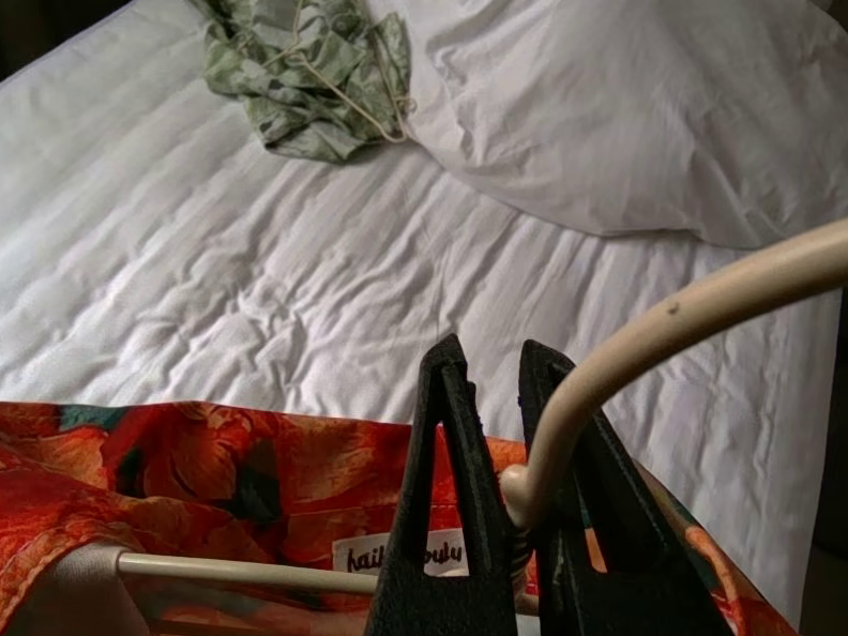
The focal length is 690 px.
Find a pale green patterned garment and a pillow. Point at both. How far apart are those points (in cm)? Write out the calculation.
Pale green patterned garment: pixel (311, 124), depth ≈ 96.2 cm
Pillow: pixel (624, 114), depth ≈ 86.6 cm
Gap across the image ≈ 41.3 cm
Depth gap = 96.2 − 86.6 = 9.6 cm
Distance = √(gap across the image² + depth gap²) = √(41.3² + 9.6²) = 42.4 cm
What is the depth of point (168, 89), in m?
0.962
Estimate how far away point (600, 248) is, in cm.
95.4
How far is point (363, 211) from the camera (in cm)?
91.4
